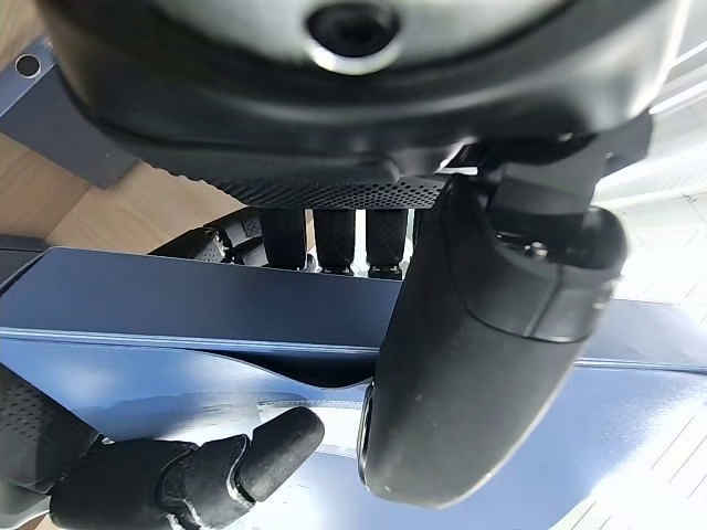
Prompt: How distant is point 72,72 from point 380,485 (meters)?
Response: 0.117 m

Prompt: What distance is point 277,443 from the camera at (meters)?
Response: 0.112 m

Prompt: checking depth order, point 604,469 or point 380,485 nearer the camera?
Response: Point 380,485

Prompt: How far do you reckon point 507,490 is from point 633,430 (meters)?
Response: 0.074 m

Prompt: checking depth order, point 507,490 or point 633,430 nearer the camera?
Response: Point 633,430

